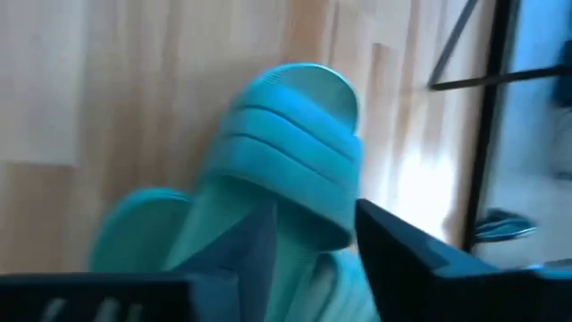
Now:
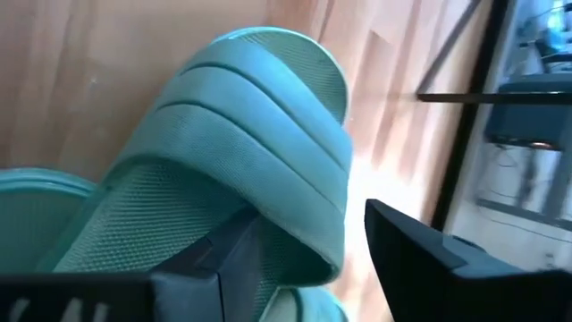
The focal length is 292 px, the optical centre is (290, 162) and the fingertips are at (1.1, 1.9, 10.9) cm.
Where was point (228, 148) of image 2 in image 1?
[267, 163]
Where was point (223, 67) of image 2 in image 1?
[255, 106]
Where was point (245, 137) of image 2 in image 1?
[278, 153]
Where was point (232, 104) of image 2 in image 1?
[267, 132]
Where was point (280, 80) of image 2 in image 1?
[299, 110]
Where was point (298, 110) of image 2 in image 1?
[315, 129]
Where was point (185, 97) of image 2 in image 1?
[236, 132]
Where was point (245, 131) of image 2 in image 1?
[277, 150]
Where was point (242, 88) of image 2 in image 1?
[272, 121]
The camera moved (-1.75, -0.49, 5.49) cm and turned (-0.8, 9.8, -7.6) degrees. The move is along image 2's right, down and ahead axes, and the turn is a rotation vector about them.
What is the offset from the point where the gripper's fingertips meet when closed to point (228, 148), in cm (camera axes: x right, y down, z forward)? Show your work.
Same point in image 1: (267, 163)
Lens distortion: small
With the camera's turn undone = (267, 163) rotated by (0.8, -9.8, 7.6) degrees = (216, 152)
Parallax in x = 216 - 228 = -12 px
Pixels from centre = 216 - 290 = -74 px
Depth = (focal length × move right - pixels from centre × move ahead) / parallax = (292 × (-1.75) - (-74) × 5.49) / (-12) = (-511 - (-406.26)) / (-12) = -104.74 / (-12) = 8.7 cm
Right of the camera = (x - centre x) × depth / focal length = (228 - 290) × 8.7 / 292 = -1.8 cm
Down from the camera = (y - centre y) × depth / focal length = (148 - 162) × 8.7 / 292 = -0.4 cm
Offset = (right, down, depth) - fingertips = (-1.8, -0.4, 8.7) - (1.1, 1.9, 10.9) = (-2.9, -2.3, -2.2) cm
Between the fingers? no
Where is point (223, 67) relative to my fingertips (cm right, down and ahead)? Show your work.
Same point in image 1: (255, 106)
Lens distortion: small
With the camera's turn undone = (255, 106) rotated by (0.8, -9.8, 7.6) degrees = (211, 92)
Parallax in y = 92 - 67 = 25 px
Pixels from centre = 92 - 162 = -70 px
Depth = (focal length × move down - pixels from centre × move ahead) / parallax = (292 × (-0.49) - (-70) × 5.49) / 25 = (-143.08 - (-384.3)) / 25 = 241.22 / 25 = 9.6 cm
Right of the camera = (x - centre x) × depth / focal length = (223 - 290) × 9.6 / 292 = -2.2 cm
Down from the camera = (y - centre y) × depth / focal length = (67 - 162) × 9.6 / 292 = -3.1 cm
Offset = (right, down, depth) - fingertips = (-2.2, -3.1, 9.6) - (1.1, 1.9, 10.9) = (-3.3, -5.0, -1.3) cm
Between the fingers? no
